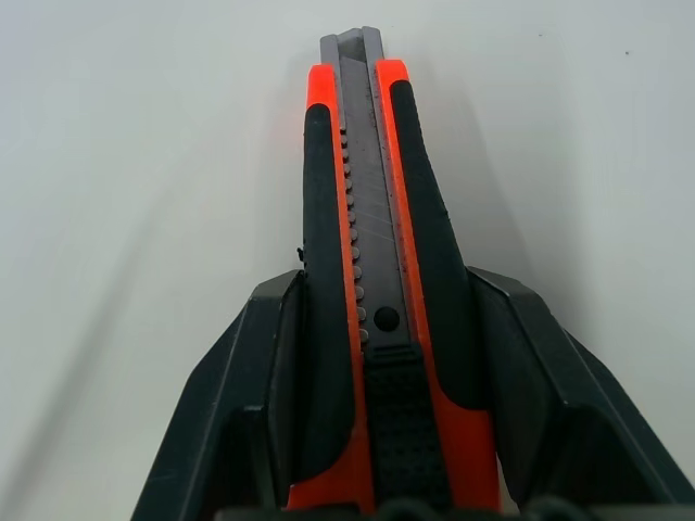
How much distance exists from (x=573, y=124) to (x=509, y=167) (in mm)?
25

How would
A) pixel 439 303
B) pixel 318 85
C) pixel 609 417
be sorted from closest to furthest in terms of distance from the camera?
pixel 609 417
pixel 439 303
pixel 318 85

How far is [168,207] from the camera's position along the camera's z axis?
0.379 feet

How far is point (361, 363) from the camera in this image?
77 millimetres

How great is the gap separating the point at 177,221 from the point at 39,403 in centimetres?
5.3

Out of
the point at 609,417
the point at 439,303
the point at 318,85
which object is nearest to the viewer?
the point at 609,417

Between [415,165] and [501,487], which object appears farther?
[415,165]

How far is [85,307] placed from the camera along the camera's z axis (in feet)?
0.351

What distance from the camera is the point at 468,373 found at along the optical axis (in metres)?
0.075

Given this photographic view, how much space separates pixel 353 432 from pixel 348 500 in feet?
0.034

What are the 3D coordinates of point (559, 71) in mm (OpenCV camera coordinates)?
(62, -57, 126)

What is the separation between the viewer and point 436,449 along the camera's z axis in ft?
0.228

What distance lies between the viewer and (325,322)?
0.080 m

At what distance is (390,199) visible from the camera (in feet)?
0.312

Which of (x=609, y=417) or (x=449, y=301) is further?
(x=449, y=301)

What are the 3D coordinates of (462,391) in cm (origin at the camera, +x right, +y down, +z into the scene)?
(2.0, 2.2, 7.4)

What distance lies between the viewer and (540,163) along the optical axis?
11.3cm

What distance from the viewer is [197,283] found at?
0.347ft

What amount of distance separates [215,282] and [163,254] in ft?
0.056

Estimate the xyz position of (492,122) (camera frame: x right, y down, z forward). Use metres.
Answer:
(0.040, -0.039, 0.118)

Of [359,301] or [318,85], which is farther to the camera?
[318,85]

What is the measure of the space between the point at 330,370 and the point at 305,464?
16 millimetres
